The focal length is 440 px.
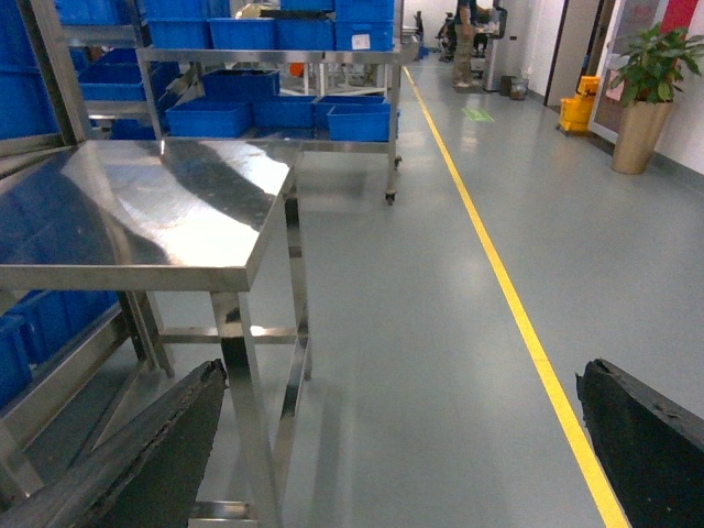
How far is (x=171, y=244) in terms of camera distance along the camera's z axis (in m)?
0.615

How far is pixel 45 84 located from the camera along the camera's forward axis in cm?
100.1

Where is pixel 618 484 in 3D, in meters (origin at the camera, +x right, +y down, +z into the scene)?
(0.052, 0.043, 0.089)

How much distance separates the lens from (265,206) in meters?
0.738

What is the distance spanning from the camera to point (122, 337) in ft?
4.506

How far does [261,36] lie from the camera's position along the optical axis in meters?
2.466

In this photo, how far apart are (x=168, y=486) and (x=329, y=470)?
121.8 cm

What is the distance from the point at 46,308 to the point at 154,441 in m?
1.317

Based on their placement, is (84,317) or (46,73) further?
(84,317)

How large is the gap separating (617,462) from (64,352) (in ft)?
4.524

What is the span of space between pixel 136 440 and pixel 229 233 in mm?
602

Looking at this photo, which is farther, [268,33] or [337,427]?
[268,33]

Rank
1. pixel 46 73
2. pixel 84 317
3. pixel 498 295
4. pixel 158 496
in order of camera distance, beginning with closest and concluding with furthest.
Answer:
pixel 158 496, pixel 46 73, pixel 84 317, pixel 498 295

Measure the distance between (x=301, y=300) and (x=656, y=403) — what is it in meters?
1.242

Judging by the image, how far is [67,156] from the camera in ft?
3.256

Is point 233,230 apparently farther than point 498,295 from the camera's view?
No

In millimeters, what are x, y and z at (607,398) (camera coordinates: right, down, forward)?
(52, 26, 91)

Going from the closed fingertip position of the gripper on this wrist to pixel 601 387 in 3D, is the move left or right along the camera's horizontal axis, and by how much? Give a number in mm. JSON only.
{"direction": "right", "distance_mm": 43}

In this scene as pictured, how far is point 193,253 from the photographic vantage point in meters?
0.590

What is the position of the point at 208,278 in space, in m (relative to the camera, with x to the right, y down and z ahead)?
(-0.193, 0.006, 0.562)

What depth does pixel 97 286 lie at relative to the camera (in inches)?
22.43

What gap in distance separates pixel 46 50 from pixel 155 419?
4.023 feet

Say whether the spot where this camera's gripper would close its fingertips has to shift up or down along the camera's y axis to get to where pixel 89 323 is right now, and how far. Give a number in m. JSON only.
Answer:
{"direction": "down", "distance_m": 0.127}

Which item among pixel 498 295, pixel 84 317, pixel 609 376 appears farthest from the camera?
pixel 498 295

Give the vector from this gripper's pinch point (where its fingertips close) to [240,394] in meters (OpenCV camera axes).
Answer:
(-0.193, 0.163, 0.581)

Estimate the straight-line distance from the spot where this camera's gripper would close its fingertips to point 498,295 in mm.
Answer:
1936

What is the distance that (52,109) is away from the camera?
1087 millimetres
